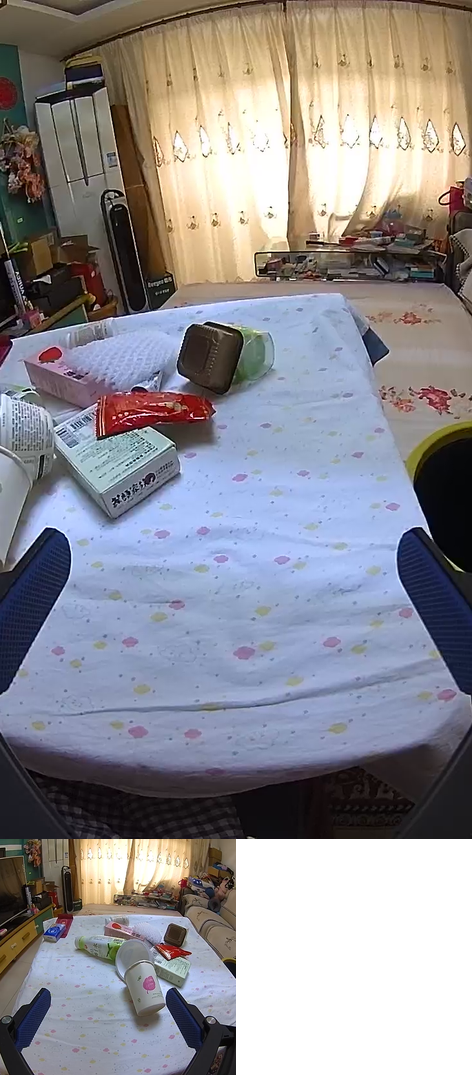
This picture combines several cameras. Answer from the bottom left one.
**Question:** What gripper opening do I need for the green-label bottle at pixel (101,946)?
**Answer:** about 5.8 cm

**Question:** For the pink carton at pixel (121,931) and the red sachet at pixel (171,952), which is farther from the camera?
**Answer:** the pink carton

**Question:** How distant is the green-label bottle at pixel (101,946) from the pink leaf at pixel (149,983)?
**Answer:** about 16.9 cm

